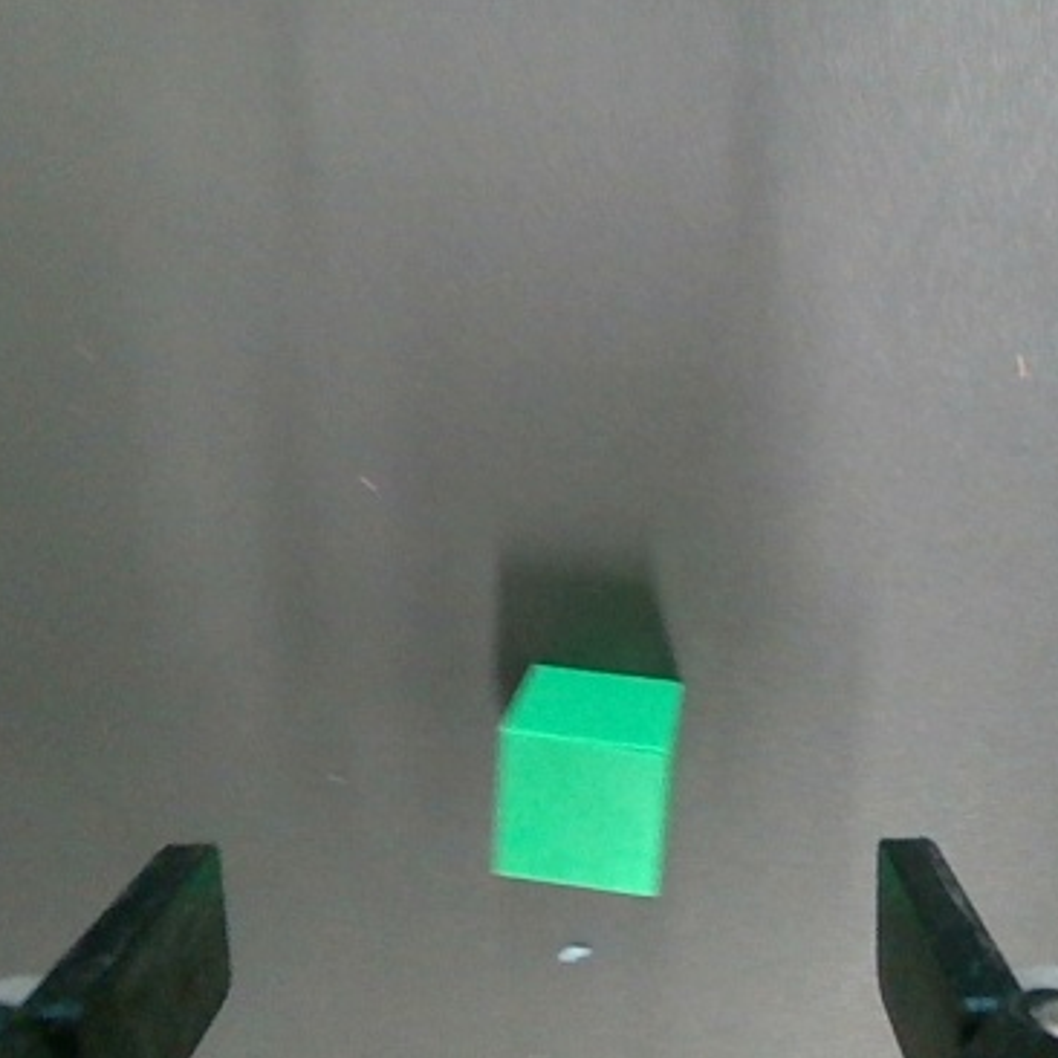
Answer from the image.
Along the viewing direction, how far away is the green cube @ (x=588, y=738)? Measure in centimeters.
22.7
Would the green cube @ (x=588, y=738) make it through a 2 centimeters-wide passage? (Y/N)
N
